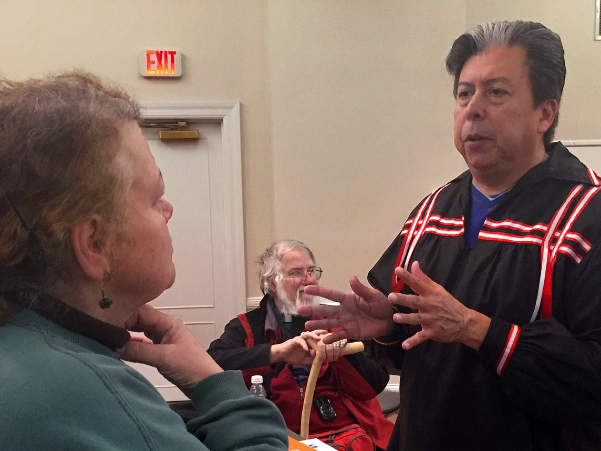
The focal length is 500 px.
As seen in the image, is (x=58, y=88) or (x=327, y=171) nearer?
(x=58, y=88)

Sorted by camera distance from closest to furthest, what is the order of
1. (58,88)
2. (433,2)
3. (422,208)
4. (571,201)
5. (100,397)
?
(100,397)
(58,88)
(571,201)
(422,208)
(433,2)

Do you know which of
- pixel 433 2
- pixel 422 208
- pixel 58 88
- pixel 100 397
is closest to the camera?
pixel 100 397

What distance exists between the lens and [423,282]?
1.06 meters

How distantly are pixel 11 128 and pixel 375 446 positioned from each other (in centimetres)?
203

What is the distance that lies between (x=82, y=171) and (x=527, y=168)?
1022mm

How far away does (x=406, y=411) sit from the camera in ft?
4.26

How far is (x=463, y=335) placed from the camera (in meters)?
1.06

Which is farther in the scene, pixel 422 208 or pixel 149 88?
pixel 149 88

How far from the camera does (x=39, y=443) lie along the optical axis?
1.74ft

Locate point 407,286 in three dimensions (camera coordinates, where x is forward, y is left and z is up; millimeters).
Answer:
(1347, -285, -163)

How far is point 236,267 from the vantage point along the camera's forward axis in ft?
12.9

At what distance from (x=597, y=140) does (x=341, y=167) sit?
6.34 feet

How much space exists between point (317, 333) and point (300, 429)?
39 centimetres

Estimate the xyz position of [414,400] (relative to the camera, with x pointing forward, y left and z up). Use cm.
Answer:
(127, -29, -44)

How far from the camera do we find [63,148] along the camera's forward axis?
63 cm

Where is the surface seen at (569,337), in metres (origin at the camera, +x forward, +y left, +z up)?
(1.02, -0.54, -0.23)

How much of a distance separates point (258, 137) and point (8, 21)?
1988 mm

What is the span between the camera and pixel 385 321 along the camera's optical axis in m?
1.33

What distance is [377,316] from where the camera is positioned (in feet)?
4.32

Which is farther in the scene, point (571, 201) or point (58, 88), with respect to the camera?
point (571, 201)

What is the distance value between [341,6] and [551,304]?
3085 mm

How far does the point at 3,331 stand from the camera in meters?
0.60
